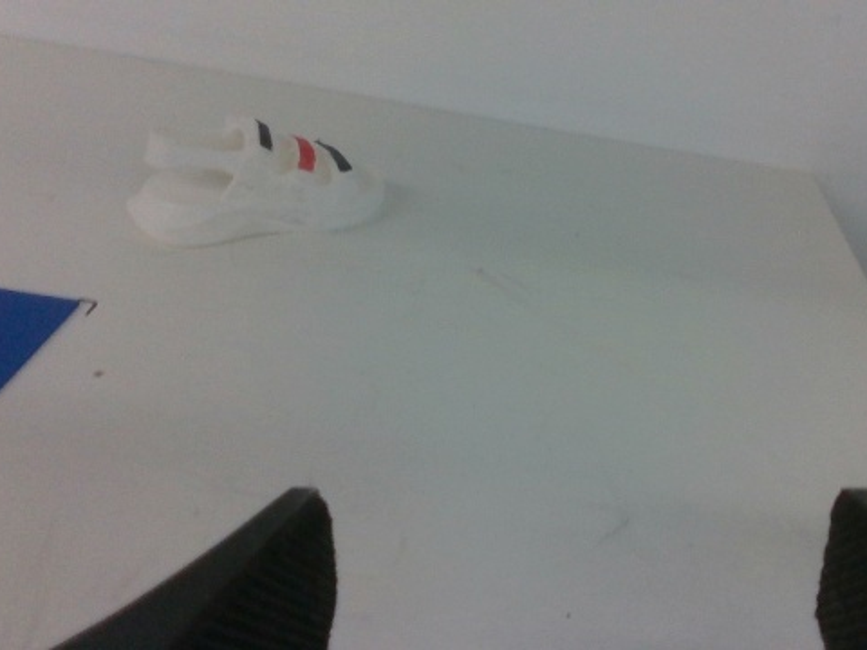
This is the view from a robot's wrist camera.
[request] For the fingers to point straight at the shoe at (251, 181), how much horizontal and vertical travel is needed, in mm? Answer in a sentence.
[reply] Move the gripper 150 mm left and 0 mm up.
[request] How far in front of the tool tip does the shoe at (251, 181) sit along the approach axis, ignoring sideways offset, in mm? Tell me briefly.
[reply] About 306 mm, forward only.
